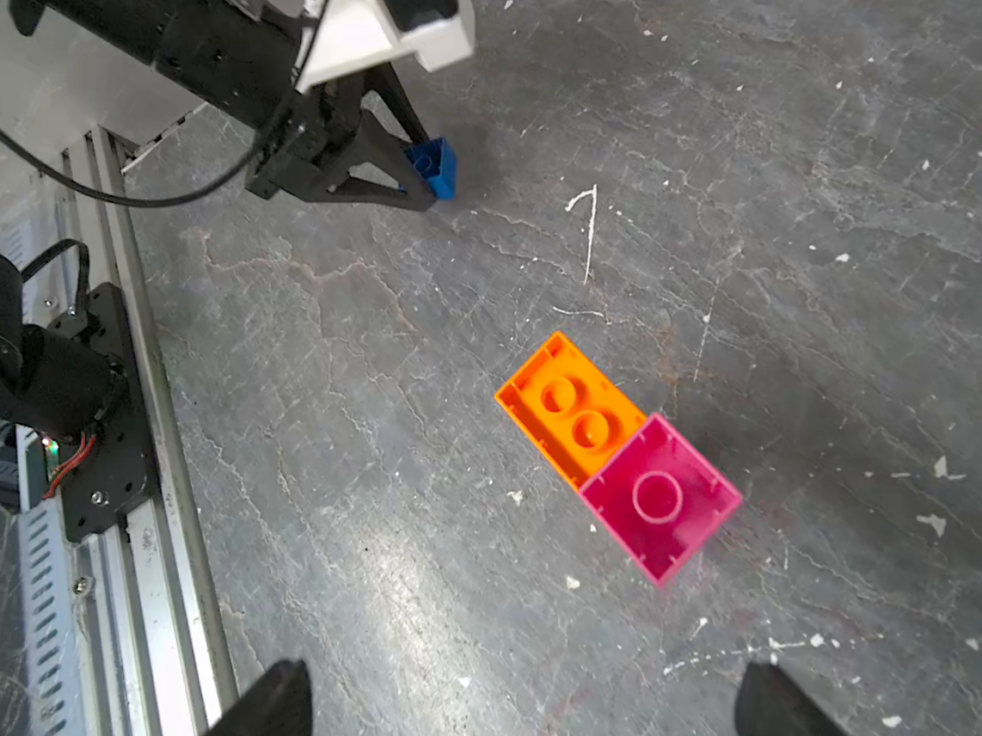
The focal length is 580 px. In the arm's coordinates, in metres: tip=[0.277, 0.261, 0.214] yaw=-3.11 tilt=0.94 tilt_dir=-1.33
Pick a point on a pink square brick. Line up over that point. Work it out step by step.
Pink square brick: pixel (658, 494)
Spot straight below the gripper: (654, 669)
Gap right in the image ≈ 0.017 m
Gap up in the image ≈ 0.042 m
Image right, in the arm's axes = (cos(yaw), sin(yaw)) = (cos(-3.11), sin(-3.11)) = (-1.000, -0.032)
Image up, in the arm's axes = (-sin(yaw), cos(yaw)) = (0.032, -1.000)
Move = gap right * image right + gap up * image up = 0.017 * (-1.000, -0.032) + 0.042 * (0.032, -1.000) = (-0.016, -0.043) m
New position = tip + move = (0.277, 0.261) + (-0.016, -0.043) = (0.261, 0.218) m
Length of the move = sqrt((-0.016)^2 + (-0.043)^2) = 0.046 m
Lined up already (within 0.02 m)? 0.046 >= 0.02, so no
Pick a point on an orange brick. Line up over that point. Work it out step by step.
Orange brick: pixel (572, 412)
Spot straight below the gripper: (654, 669)
Gap right in the image ≈ -0.010 m
Gap up in the image ≈ 0.073 m
Image right, in the arm's axes = (cos(yaw), sin(yaw)) = (cos(-3.11), sin(-3.11)) = (-1.000, -0.032)
Image up, in the arm's axes = (-sin(yaw), cos(yaw)) = (0.032, -1.000)
Move = gap right * image right + gap up * image up = -0.010 * (-1.000, -0.032) + 0.073 * (0.032, -1.000) = (0.012, -0.073) m
New position = tip + move = (0.277, 0.261) + (0.012, -0.073) = (0.289, 0.188) m
Length of the move = sqrt(0.012^2 + (-0.073)^2) = 0.074 m
Lined up already (within 0.02 m)? 0.074 >= 0.02, so no
